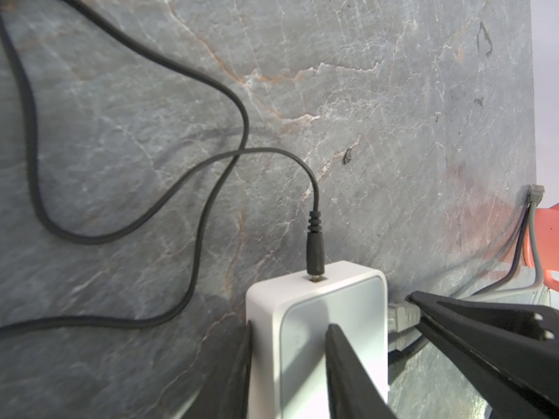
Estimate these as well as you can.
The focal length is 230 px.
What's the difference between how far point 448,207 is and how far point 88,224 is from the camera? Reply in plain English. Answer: Seen from the camera, point 448,207 lies further off than point 88,224 by about 5.4 in.
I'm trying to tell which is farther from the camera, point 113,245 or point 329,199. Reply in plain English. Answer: Of point 113,245 and point 329,199, the one sitting further away is point 329,199.
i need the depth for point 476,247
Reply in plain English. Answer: From the viewpoint of this photo, point 476,247 is 9.9 in away.
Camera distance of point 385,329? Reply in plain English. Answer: Seen from the camera, point 385,329 lies at a depth of 4.7 in.
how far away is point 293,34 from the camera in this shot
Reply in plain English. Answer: Seen from the camera, point 293,34 lies at a depth of 4.3 in.
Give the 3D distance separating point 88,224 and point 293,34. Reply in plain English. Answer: The direct distance between point 88,224 and point 293,34 works out to 4.4 in.
